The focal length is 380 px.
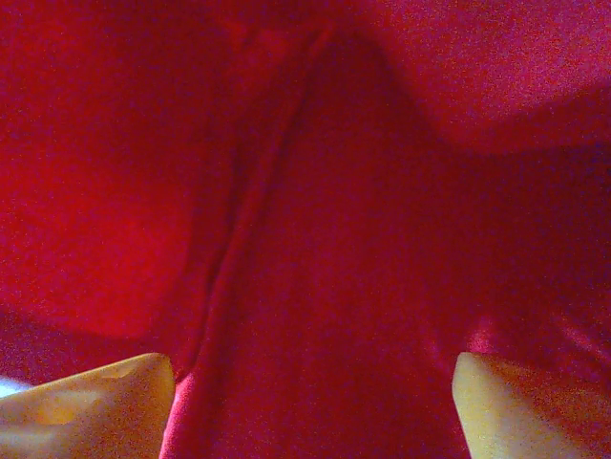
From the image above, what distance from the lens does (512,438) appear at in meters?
0.068

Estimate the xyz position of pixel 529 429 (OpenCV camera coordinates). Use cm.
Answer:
(3.8, 3.3, 6.3)

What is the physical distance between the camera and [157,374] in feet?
0.279

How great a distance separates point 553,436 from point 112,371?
84 mm

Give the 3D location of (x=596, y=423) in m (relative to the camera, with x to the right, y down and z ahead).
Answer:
(0.048, 0.032, 0.062)

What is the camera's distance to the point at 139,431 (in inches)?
3.05

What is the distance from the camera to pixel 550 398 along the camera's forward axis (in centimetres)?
7.0

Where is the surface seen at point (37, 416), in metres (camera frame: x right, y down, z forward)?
(-0.050, 0.034, 0.069)

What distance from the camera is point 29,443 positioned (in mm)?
58

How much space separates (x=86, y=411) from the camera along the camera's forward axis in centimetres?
6.5

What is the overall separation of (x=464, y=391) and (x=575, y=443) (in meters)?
0.035

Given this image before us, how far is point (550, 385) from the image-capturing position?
71 millimetres

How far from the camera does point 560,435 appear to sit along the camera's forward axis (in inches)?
2.22

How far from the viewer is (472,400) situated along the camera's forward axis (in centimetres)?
8.4
